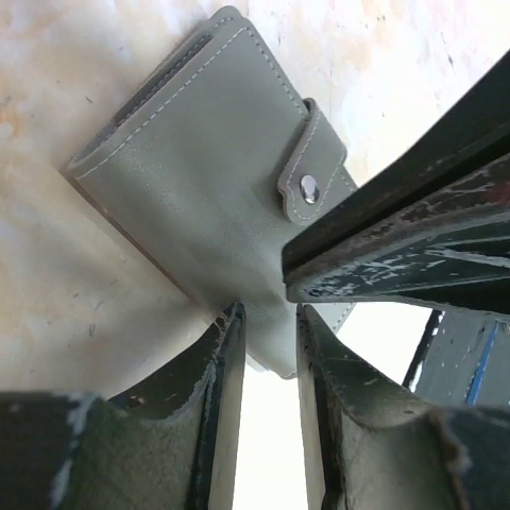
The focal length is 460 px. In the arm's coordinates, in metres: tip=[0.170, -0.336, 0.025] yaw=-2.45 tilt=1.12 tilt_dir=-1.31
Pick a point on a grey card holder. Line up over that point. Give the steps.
Grey card holder: pixel (199, 164)
Spot straight below the gripper: (254, 313)
Gap right in the image ≈ -0.028 m
Gap up in the image ≈ 0.044 m
Image right, in the arm's axes = (cos(yaw), sin(yaw)) = (cos(-2.45), sin(-2.45)) = (-0.770, -0.638)
Image up, in the arm's axes = (-sin(yaw), cos(yaw)) = (0.638, -0.770)
Move = gap right × image right + gap up × image up = -0.028 × (-0.770, -0.638) + 0.044 × (0.638, -0.770) = (0.050, -0.016) m
Target = tip + move = (0.170, -0.336) + (0.050, -0.016) = (0.220, -0.352) m
Length of the move = √(0.050² + (-0.016)²) = 0.052 m
Lined up before moving (within 0.02 m)? 0.052 ≥ 0.02, so no
